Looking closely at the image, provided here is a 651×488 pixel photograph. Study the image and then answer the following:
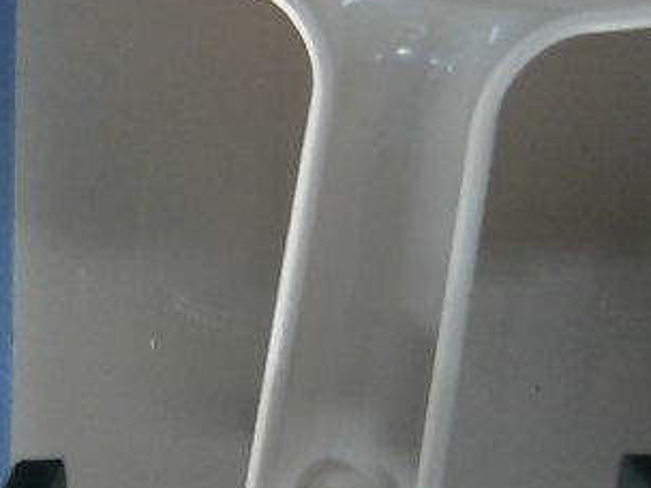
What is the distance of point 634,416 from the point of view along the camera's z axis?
23.8cm

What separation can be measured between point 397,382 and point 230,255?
69mm

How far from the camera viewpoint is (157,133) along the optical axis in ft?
0.782

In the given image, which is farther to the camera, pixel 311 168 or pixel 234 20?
pixel 234 20

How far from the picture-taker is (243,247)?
0.241 metres

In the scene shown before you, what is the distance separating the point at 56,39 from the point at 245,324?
8.2cm

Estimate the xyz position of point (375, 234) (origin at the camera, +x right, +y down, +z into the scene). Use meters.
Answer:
(0.009, -0.002, 0.185)

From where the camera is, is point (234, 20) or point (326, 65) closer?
point (326, 65)

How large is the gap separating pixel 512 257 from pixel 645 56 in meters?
0.053

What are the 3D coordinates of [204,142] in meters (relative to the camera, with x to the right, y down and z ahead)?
(-0.029, -0.024, 0.237)

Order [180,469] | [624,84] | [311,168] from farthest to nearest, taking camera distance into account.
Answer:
1. [180,469]
2. [624,84]
3. [311,168]

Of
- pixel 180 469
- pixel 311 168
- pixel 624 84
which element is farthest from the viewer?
pixel 180 469

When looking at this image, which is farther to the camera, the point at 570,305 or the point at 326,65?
the point at 570,305

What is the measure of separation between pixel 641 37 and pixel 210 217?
105 mm

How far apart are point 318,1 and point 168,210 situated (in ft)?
0.231

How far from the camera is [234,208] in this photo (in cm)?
24.0

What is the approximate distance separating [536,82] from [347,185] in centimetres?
6.4

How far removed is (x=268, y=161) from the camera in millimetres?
237

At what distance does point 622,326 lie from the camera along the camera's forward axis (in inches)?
9.23

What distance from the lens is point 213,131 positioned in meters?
0.237

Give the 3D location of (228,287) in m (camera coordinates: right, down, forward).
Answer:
(-0.024, 0.011, 0.244)

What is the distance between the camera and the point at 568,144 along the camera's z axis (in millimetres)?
228

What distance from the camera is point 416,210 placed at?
184 mm
